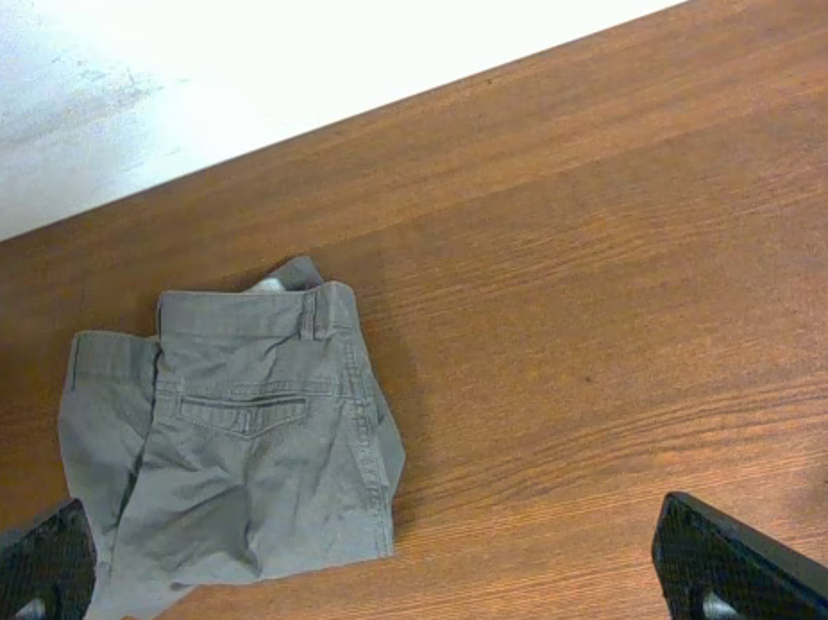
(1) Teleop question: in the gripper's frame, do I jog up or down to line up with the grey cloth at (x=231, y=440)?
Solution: down
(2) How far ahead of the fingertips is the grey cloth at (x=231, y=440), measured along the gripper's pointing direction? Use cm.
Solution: 32.3 centimetres
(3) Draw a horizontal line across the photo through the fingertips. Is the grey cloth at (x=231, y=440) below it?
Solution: no
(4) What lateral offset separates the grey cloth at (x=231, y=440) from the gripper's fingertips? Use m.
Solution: left 0.124 metres
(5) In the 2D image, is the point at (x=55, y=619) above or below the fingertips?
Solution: below
